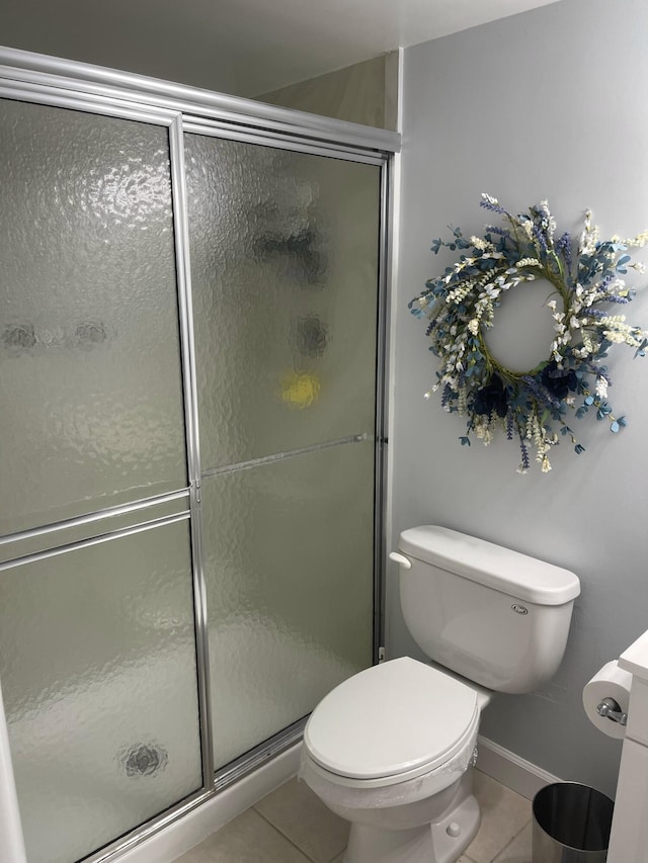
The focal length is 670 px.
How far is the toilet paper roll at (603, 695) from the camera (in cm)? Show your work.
Endpoints: (615, 660), (605, 735)
Actual size ≈ 15.4 cm
Size in the image = √((615 − 605)² + (735 − 660)²) = 76 px
Distance = focal length × actual size ÷ size in the image = 670 × 15.4 ÷ 76 = 135.8 cm
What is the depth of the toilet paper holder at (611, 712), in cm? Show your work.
Endpoints: (597, 706), (626, 719)
Actual size ≈ 6.5 cm
Size in the image = √((626 − 597)² + (719 − 706)²) = 32 px
Distance = focal length × actual size ÷ size in the image = 670 × 6.5 ÷ 32 = 136.1 cm
